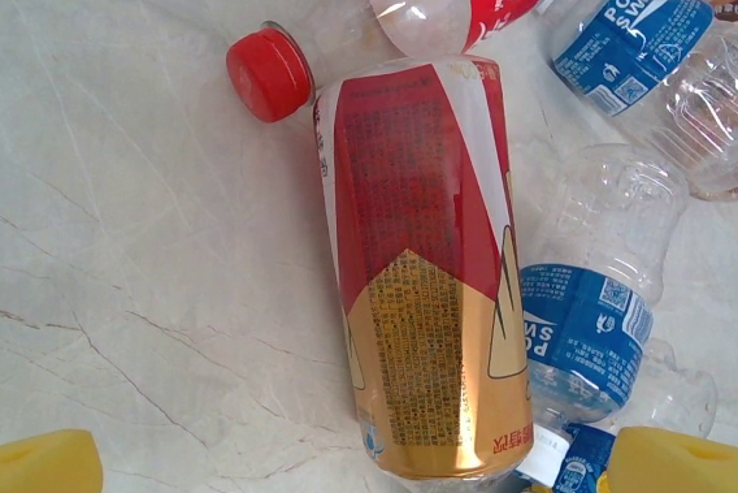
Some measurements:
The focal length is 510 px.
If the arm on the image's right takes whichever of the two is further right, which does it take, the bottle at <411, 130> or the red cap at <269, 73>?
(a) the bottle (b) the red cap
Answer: (a)
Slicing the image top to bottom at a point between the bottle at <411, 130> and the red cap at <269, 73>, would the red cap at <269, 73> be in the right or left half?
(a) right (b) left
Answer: (b)
